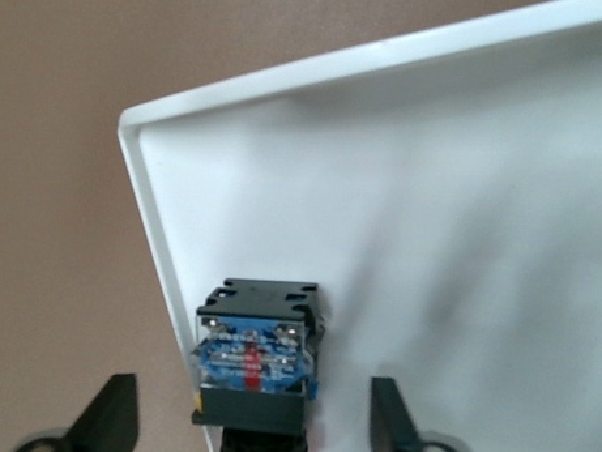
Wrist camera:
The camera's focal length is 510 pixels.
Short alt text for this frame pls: Gripper over a blue-and-black component at a white tray
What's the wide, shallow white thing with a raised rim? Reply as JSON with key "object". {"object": "tray"}
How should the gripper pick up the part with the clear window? Grip it gently by its opposite sides and avoid pressing hard on the clear window.
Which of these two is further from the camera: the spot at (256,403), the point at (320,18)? The point at (320,18).
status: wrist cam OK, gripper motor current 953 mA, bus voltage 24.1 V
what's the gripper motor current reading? The gripper motor current is 953 mA.
